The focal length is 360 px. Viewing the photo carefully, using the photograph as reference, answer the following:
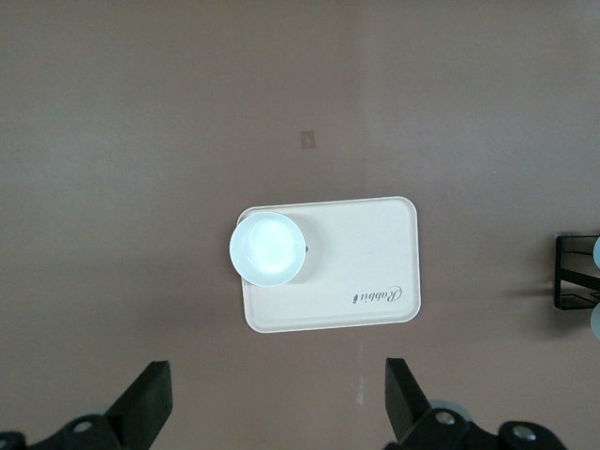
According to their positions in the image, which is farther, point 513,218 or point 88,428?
point 513,218

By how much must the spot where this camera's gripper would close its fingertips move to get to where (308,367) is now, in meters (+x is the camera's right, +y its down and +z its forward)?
(0.021, 0.183, 0.480)

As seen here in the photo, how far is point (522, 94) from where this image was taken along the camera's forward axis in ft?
1.99

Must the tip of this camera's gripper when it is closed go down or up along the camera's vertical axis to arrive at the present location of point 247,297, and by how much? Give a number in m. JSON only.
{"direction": "down", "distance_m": 0.056}

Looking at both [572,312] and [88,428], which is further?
[572,312]

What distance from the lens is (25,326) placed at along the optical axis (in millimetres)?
631

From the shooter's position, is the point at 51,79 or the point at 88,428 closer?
the point at 88,428

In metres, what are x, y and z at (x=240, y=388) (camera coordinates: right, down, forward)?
(-0.111, 0.285, 0.646)

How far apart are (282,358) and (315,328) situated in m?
0.08

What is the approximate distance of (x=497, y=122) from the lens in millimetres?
611

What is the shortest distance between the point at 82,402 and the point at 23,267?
260 millimetres

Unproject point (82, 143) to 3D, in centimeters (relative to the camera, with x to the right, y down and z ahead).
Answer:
(-37.1, -14.3, 60.5)

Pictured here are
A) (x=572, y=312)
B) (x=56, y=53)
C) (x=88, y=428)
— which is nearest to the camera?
(x=88, y=428)

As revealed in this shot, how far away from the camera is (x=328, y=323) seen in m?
0.64

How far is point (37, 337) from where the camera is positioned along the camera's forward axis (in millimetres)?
633

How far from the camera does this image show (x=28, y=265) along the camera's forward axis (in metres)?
0.62

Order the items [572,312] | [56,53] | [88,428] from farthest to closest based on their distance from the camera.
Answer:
[572,312] → [56,53] → [88,428]

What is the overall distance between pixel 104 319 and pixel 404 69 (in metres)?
0.67

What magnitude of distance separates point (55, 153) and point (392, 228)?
1.911ft

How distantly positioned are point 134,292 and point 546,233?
724 mm

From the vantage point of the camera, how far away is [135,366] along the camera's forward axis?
25.17 inches

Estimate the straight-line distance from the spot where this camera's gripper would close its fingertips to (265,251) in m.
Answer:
0.44

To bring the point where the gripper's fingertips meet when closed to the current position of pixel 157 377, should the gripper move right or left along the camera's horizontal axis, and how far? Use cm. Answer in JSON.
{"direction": "left", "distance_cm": 4.5}

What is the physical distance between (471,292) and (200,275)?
1.557 ft

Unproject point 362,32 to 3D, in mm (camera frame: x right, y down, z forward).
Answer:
(98, -324, 595)

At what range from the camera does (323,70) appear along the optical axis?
23.60 inches

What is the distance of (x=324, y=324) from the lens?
63.5cm
